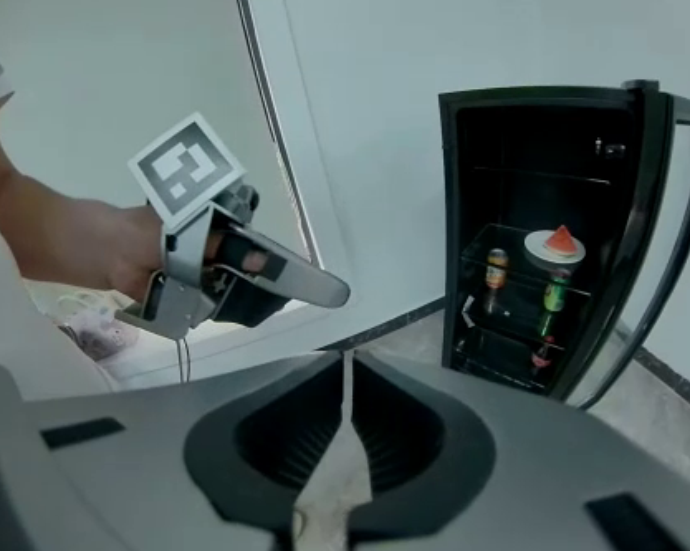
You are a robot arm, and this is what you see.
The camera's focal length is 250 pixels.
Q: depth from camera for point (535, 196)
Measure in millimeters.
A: Depth: 570mm.
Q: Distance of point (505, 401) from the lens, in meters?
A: Depth: 0.066m.
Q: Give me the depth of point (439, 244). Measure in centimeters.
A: Close to 109.6cm.
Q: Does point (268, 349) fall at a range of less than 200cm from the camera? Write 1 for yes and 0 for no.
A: 1
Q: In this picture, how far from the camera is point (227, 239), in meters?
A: About 0.169m from the camera.
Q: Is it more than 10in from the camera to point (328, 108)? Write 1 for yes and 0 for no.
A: 1
